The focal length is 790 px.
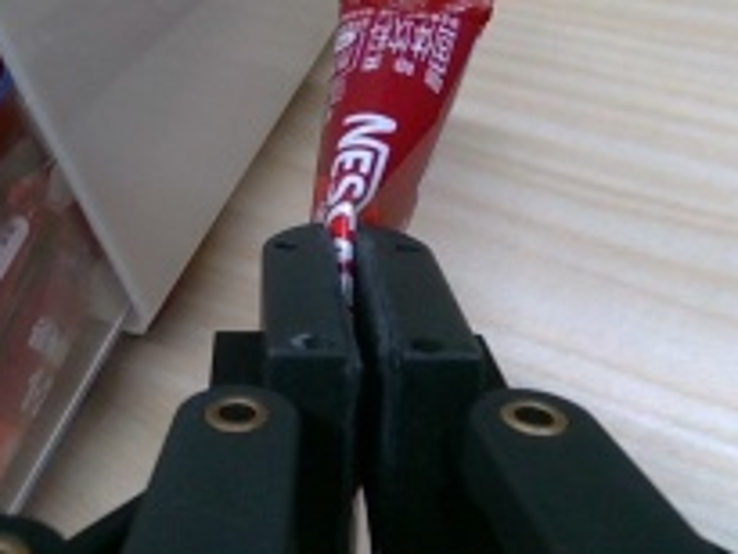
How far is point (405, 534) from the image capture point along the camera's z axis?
0.08m

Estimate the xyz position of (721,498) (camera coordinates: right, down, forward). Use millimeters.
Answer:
(59, 37, 145)

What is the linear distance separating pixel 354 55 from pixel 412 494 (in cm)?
7.2

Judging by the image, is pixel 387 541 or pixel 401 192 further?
pixel 401 192

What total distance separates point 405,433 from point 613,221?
0.373 ft

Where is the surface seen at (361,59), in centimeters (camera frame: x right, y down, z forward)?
(-0.1, -3.4, 12.1)

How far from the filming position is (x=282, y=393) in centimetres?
7.5

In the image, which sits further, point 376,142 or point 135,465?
point 135,465

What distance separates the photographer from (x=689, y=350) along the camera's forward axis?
159mm

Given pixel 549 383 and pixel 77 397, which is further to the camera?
pixel 549 383

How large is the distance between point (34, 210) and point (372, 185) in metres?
0.05

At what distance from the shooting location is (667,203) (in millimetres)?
177

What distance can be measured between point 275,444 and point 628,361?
0.11 m

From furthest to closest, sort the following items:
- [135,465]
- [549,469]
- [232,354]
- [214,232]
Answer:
[214,232], [135,465], [232,354], [549,469]

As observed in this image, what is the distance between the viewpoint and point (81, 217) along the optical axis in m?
0.11

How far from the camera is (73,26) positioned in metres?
0.09

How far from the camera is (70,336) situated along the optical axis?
0.400 feet

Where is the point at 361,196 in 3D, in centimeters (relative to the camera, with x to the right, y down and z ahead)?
(-0.1, -1.2, 11.2)

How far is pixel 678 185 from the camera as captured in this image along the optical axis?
180mm

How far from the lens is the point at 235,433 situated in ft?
0.22

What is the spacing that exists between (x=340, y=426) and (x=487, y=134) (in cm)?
12.5

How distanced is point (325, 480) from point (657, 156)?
13.4 cm

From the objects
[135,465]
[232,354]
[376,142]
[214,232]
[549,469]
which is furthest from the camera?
[214,232]
